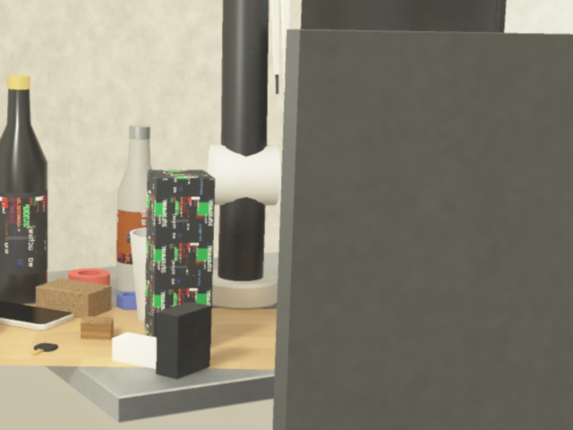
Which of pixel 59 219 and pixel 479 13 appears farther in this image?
pixel 59 219

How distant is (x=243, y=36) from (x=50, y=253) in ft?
10.744

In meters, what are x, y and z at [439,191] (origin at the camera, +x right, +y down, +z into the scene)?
(0.127, -0.020, 1.053)

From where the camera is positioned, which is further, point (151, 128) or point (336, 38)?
point (151, 128)

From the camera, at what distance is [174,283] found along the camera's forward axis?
1.493 metres

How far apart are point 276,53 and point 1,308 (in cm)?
50.1

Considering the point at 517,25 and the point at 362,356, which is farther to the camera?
the point at 517,25

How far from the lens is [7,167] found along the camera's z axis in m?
1.663

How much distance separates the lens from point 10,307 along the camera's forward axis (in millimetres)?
1641

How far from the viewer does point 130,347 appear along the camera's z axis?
1.442 metres

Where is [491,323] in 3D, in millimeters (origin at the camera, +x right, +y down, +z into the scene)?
(178, 95, 1108)

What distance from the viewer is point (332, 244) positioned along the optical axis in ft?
3.304

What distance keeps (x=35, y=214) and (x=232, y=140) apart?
279 mm

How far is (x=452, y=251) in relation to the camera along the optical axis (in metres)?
1.071

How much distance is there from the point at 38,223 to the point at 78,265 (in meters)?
3.099

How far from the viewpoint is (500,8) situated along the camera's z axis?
1562 mm

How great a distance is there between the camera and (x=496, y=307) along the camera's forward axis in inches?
43.61
